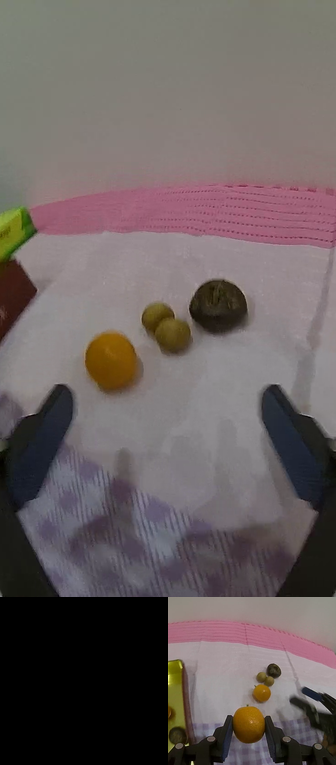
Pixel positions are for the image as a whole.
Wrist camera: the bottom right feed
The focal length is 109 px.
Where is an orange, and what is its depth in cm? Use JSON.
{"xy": [249, 724], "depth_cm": 9.9}
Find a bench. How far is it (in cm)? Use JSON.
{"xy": [234, 663], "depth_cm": 28.9}
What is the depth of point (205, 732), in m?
0.193
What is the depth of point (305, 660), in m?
0.391
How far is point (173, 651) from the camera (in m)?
0.258
